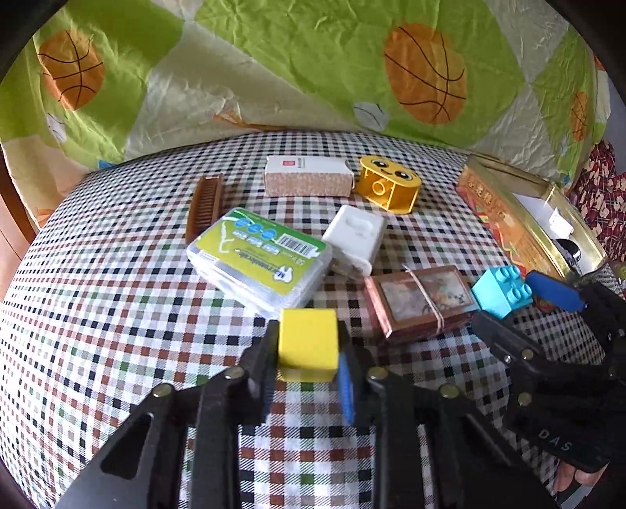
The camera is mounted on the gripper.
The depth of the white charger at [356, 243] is 14.8 centimetres.
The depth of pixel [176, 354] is 11.6 centimetres.
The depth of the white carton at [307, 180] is 19.8 centimetres.
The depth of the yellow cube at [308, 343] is 9.9 centimetres.
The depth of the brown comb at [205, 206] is 18.1 centimetres.
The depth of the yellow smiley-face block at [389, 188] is 19.6 centimetres.
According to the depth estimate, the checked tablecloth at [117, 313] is 12.7 centimetres from the camera.
